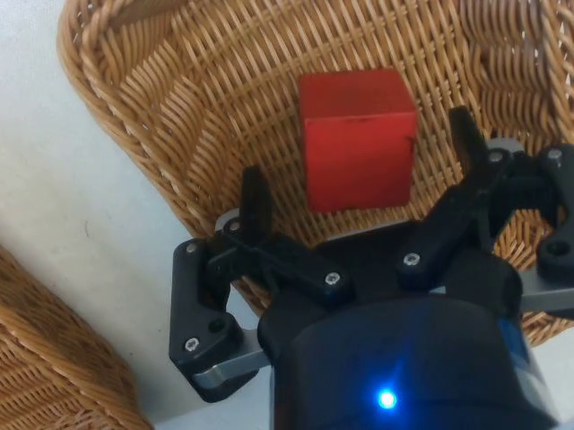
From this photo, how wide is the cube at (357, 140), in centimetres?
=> 4.9
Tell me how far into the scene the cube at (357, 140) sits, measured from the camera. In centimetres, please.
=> 23.6
